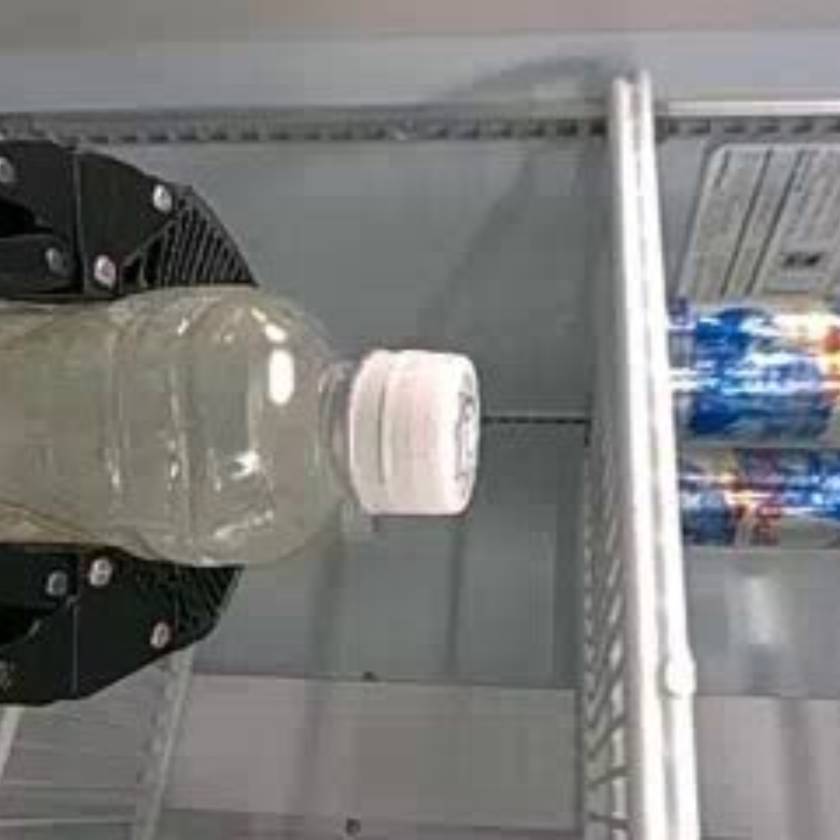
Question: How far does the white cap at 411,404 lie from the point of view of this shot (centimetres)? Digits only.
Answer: 13.6

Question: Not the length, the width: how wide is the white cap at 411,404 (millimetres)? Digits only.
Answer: 24

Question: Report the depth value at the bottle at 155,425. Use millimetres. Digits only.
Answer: 128

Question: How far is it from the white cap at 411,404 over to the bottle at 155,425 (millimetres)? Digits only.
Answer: 43

